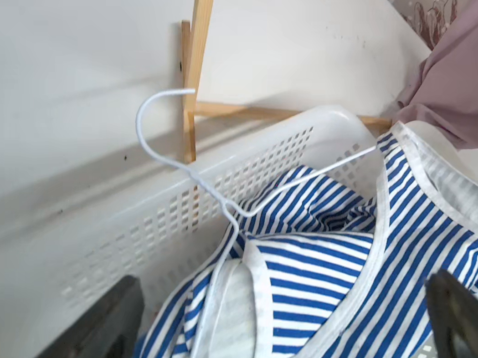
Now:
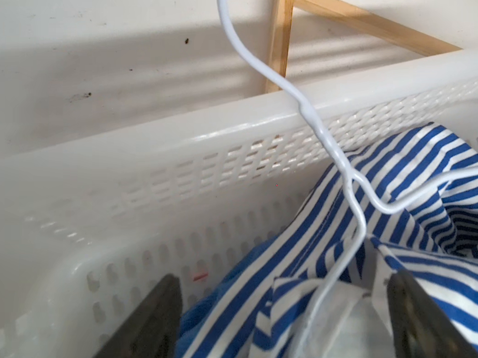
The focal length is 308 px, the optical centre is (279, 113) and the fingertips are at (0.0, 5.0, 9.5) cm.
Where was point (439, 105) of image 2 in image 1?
[292, 153]
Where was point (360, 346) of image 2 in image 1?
[243, 286]
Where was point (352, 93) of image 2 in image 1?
[224, 158]
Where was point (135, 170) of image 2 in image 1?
[93, 243]
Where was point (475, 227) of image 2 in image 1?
[338, 222]
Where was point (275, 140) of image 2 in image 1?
[184, 197]
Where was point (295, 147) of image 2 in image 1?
[202, 201]
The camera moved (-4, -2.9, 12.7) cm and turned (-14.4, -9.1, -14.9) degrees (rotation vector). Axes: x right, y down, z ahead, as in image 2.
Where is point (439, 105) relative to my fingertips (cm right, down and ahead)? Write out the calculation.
Match in image 1: (292, 153)
Lens distortion: small
Corrected for the turn = (292, 153) rotated by (14.4, 9.1, 14.9) degrees = (341, 84)
Shift in x = 341 - 439 = -98 px
Pixels from centre = 341 - 279 = 62 px
Depth = (focal length * move right - pixels from centre * move ahead) / shift = (308 * (-4) - 62 * 12.7) / (-98) = (-1232 - 787.4) / (-98) = -2019.4 / (-98) = 20.6 cm
Right of the camera = (x - centre x) * depth / focal length = (439 - 279) * 20.6 / 308 = 10.7 cm
Down from the camera = (y - centre y) * depth / focal length = (105 - 113) * 20.6 / 308 = -0.5 cm
From the fingertips = (right, down, depth) - fingertips = (10.7, -0.5, 20.6) - (0.0, 5.0, 9.5) = (10.7, -5.5, 11.1) cm
Between the fingers? no
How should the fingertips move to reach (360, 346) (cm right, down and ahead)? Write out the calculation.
Match in image 1: (243, 286)
Lens distortion: small
Corrected for the turn = (243, 286) rotated by (14.4, 9.1, 14.9) degrees = (264, 187)
Shift in y = 187 - 346 = -159 px
Pixels from centre = 187 - 113 = 74 px
Depth = (focal length * move down - pixels from centre * move ahead) / shift = (308 * (-2.9) - 74 * 12.7) / (-159) = (-893.2 - 939.8) / (-159) = -1833 / (-159) = 11.5 cm
Right of the camera: about 3.0 cm
Down from the camera: about 8.2 cm
From the fingertips = (right, down, depth) - fingertips = (3.0, 8.2, 11.5) - (0.0, 5.0, 9.5) = (3.0, 3.2, 2.0) cm
Between the fingers? no
